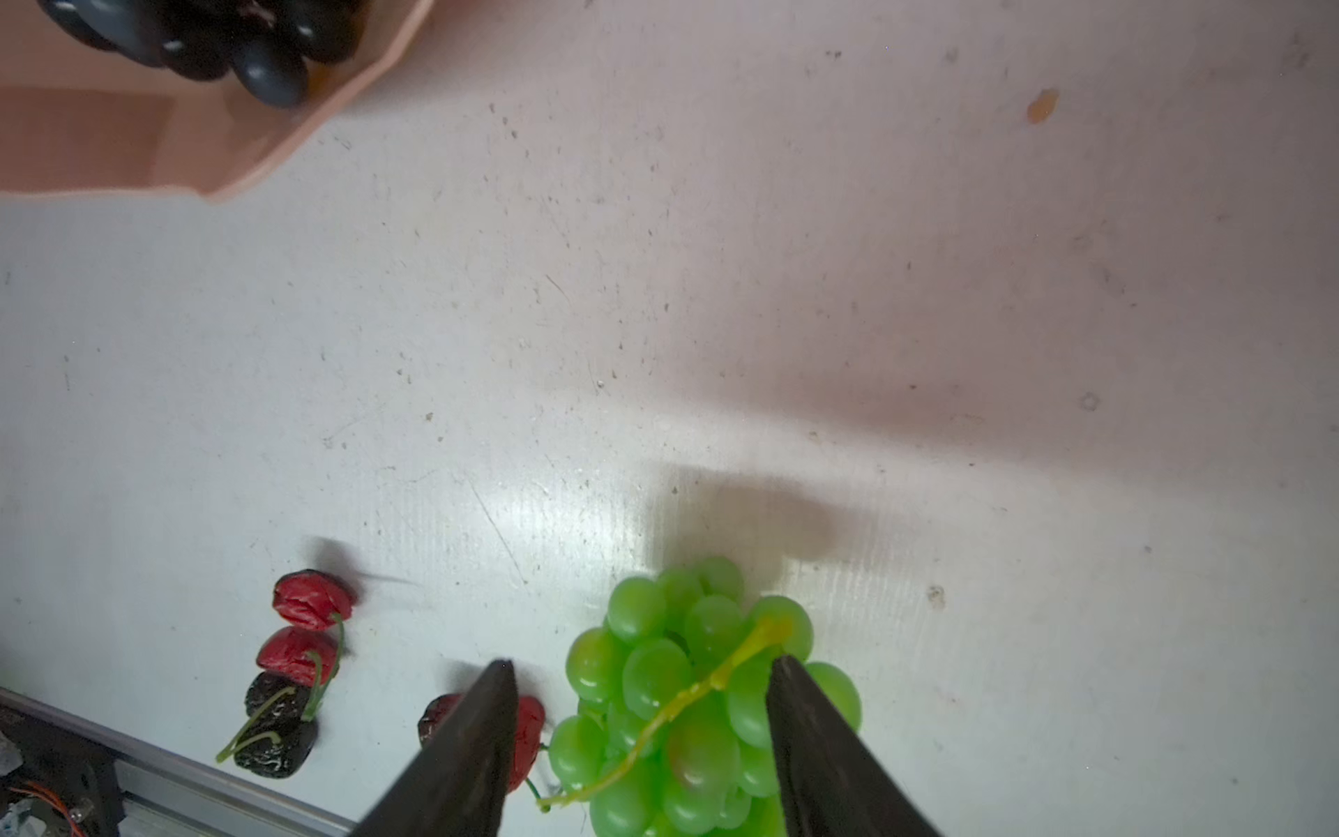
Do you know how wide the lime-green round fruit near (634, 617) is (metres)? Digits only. 0.017
